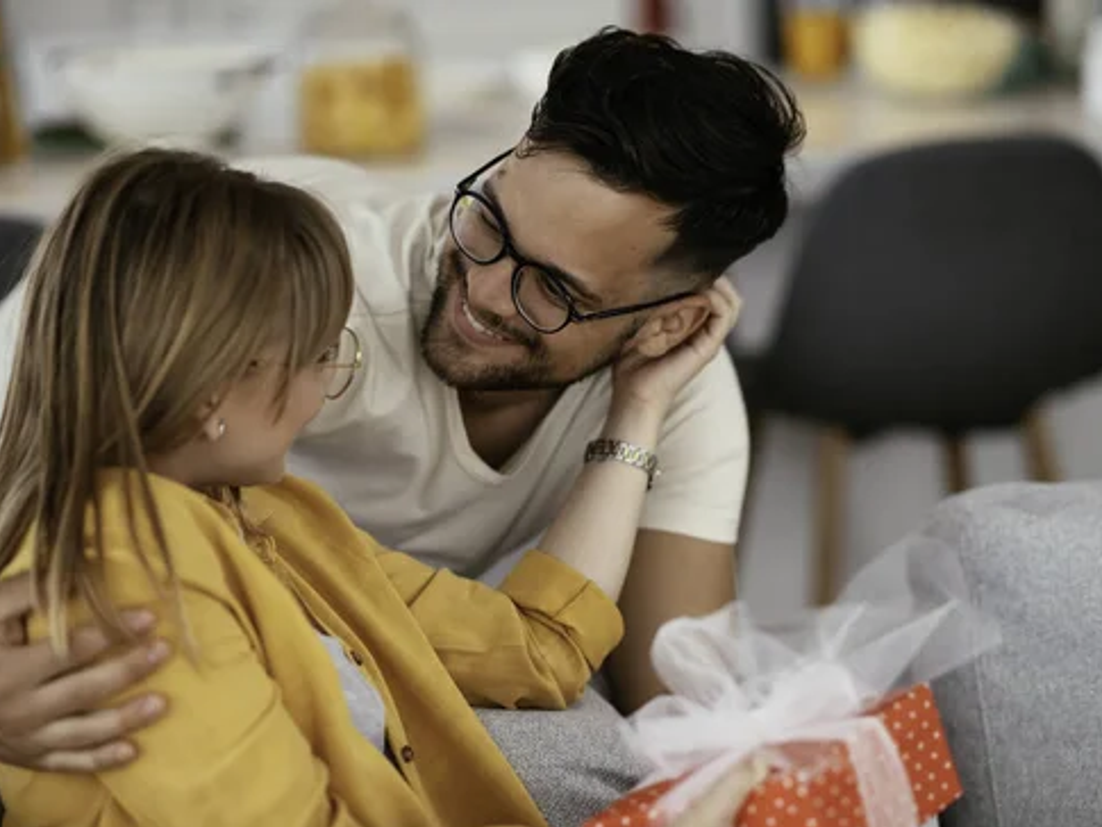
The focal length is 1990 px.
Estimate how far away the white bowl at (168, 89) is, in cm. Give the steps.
Edges: (63, 65), (271, 64)
Actual size ≈ 31.7 cm
Size in the image = √((271 - 63)² + (65 - 64)²) = 208 px
Distance = focal length · actual size / size in the image = 1990 · 31.7 / 208 = 303.3 cm
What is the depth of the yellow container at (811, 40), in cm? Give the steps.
Edges: (810, 0), (810, 80)
Actual size ≈ 15.5 cm
Size in the image = 80 - 0 = 80 px
Distance = focal length · actual size / size in the image = 1990 · 15.5 / 80 = 385.6 cm
